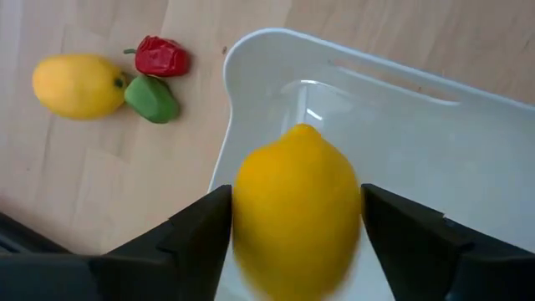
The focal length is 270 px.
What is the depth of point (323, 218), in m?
0.09
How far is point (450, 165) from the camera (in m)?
0.17
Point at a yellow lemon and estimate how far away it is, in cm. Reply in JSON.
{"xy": [298, 208], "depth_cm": 8.5}
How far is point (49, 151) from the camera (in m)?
0.25
